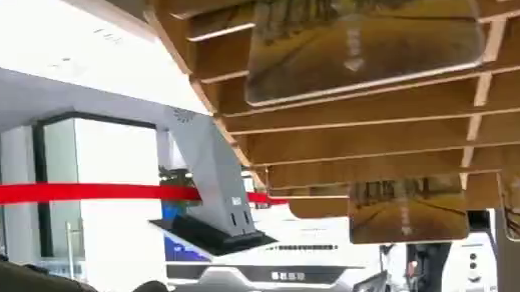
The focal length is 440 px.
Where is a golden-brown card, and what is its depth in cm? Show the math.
Location: (378, 27)
Edge pixels: (250, 48), (474, 6)
Size in the image = sqrt((474 - 250)**2 + (48 - 6)**2) = 228 px
Actual size ~ 5.5 cm
Depth = focal length * actual size / size in the image = 440 * 5.5 / 228 = 10.6 cm
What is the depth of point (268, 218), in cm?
841.9
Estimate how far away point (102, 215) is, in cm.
359.1
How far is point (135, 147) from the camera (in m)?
4.03
